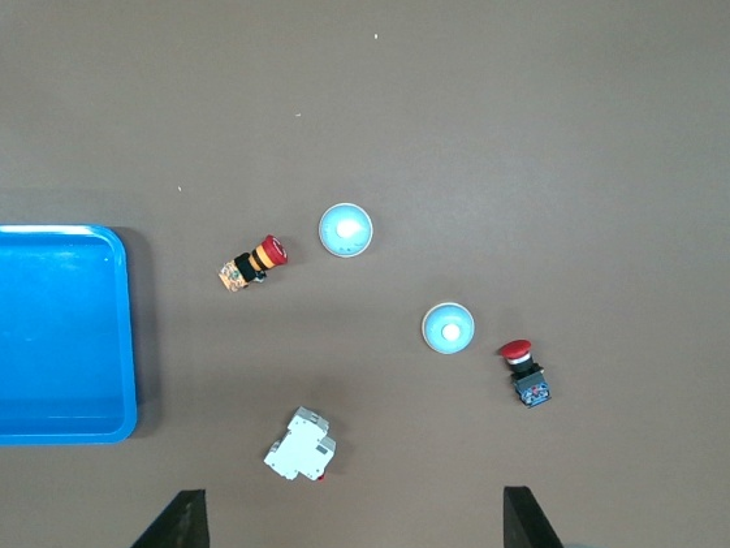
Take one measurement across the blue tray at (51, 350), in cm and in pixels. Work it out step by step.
Physical size ≈ 26.2 cm
Opposite edges: (52, 225), (52, 443)
Apparent size = 443 - 225 = 218 px
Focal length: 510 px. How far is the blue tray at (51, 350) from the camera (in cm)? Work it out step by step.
Depth = focal length · physical size / apparent size = 510 · 26.2 / 218 = 61.3 cm
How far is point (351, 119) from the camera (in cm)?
59.4
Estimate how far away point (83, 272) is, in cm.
61.1
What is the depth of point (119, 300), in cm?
58.0
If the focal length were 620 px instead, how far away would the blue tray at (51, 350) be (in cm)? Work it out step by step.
Depth = focal length · physical size / apparent size = 620 · 26.2 / 218 = 74.5 cm
